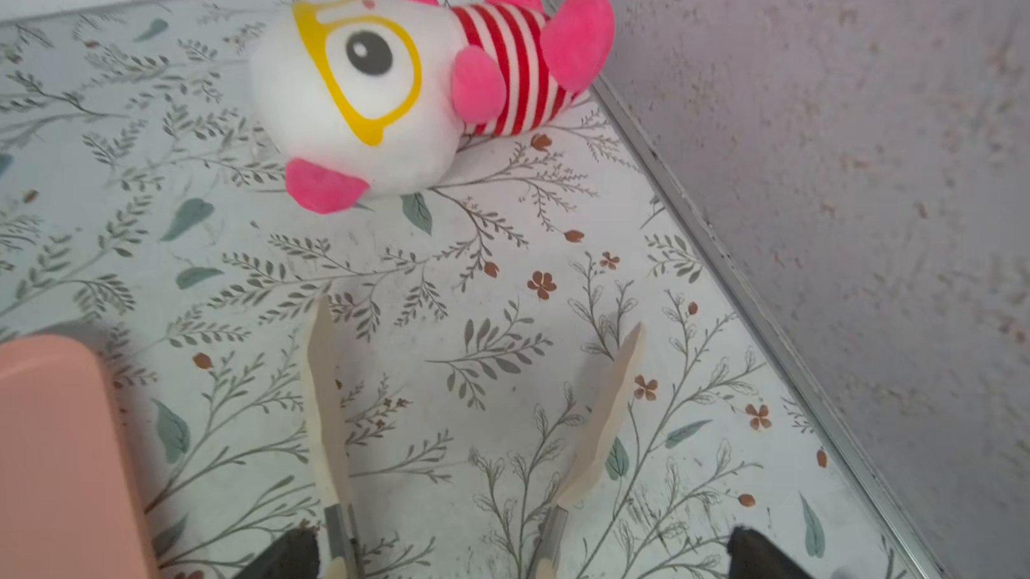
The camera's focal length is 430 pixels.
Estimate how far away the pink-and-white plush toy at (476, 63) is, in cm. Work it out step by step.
Physical size ≈ 18.4 cm
Edge pixels: (262, 122), (614, 26)
Size in the image = √((614 - 262)² + (122 - 26)²) = 365 px
Distance from the camera = focal length × physical size / size in the image = 430 × 18.4 / 365 = 21.7 cm
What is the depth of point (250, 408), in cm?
20.8
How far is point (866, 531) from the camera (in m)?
0.210
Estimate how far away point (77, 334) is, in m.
0.215
